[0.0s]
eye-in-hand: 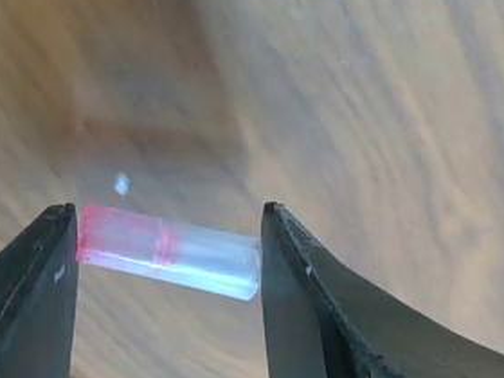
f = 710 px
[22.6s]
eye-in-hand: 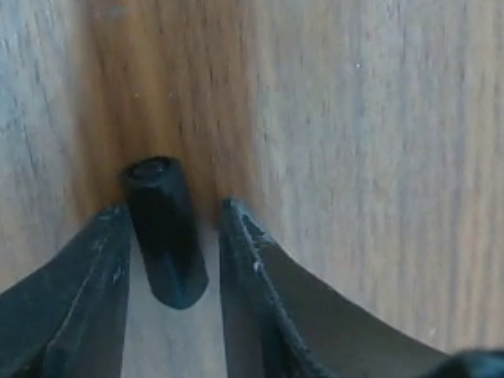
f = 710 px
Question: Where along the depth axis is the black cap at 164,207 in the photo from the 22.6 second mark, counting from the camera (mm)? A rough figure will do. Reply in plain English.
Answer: The distance between the lens and the black cap at 164,207 in the photo from the 22.6 second mark is 141 millimetres.

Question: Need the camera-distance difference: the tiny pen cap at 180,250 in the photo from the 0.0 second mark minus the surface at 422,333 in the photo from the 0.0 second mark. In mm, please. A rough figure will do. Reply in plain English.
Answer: The depth of the tiny pen cap at 180,250 in the photo from the 0.0 second mark minus the depth of the surface at 422,333 in the photo from the 0.0 second mark comes out to 61 millimetres.

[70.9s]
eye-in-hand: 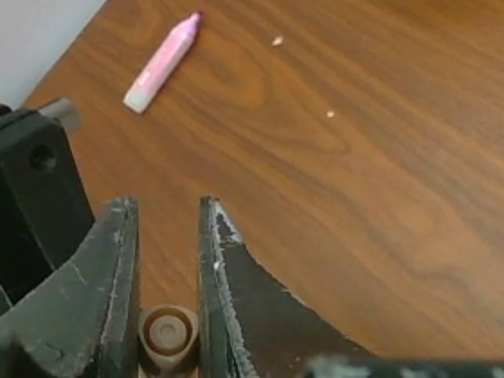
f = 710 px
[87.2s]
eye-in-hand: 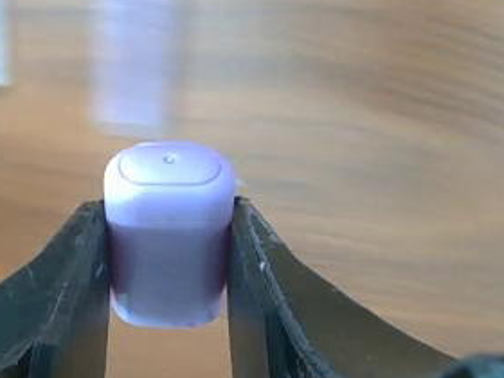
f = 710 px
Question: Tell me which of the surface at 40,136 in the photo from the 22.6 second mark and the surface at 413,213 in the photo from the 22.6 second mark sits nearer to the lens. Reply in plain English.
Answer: Looking at the surface at 40,136 in the photo from the 22.6 second mark and the surface at 413,213 in the photo from the 22.6 second mark, what sits nearer the lens is the surface at 40,136 in the photo from the 22.6 second mark.

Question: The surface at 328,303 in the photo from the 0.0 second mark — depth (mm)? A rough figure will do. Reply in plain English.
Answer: The surface at 328,303 in the photo from the 0.0 second mark is at a depth of 93 millimetres.

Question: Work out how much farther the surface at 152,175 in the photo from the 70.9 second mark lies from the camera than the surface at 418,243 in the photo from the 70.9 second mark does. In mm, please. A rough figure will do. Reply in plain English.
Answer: Relative to the surface at 418,243 in the photo from the 70.9 second mark, the surface at 152,175 in the photo from the 70.9 second mark is further back by 135 millimetres.

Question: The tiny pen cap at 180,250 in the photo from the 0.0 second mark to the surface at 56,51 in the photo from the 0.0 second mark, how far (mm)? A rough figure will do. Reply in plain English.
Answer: As the crow flies, the tiny pen cap at 180,250 in the photo from the 0.0 second mark to the surface at 56,51 in the photo from the 0.0 second mark is 47 millimetres.

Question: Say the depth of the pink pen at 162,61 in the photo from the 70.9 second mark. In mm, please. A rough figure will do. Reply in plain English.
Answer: From where the picture was taken, the pink pen at 162,61 in the photo from the 70.9 second mark is about 589 millimetres away.

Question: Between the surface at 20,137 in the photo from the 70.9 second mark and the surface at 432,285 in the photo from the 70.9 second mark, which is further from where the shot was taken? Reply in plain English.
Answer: Comparing the surface at 20,137 in the photo from the 70.9 second mark and the surface at 432,285 in the photo from the 70.9 second mark, the more distant object is the surface at 432,285 in the photo from the 70.9 second mark.

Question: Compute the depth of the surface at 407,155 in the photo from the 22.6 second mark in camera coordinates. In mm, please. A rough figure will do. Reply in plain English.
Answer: The camera sees the surface at 407,155 in the photo from the 22.6 second mark at a depth of 156 millimetres.

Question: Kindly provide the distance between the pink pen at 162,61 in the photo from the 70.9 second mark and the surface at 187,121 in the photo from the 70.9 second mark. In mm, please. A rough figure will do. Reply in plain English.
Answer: The 3D distance between the pink pen at 162,61 in the photo from the 70.9 second mark and the surface at 187,121 in the photo from the 70.9 second mark comes to 63 millimetres.

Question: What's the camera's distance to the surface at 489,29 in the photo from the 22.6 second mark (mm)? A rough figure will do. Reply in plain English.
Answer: The surface at 489,29 in the photo from the 22.6 second mark is at a depth of 146 millimetres.

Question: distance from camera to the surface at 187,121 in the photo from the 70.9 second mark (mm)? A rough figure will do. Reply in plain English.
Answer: Seen from the camera, the surface at 187,121 in the photo from the 70.9 second mark lies at a depth of 565 millimetres.

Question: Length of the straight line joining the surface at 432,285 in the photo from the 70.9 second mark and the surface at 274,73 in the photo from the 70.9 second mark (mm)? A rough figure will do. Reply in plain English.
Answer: In the real scene, the surface at 432,285 in the photo from the 70.9 second mark and the surface at 274,73 in the photo from the 70.9 second mark are separated by 205 millimetres, point to point.

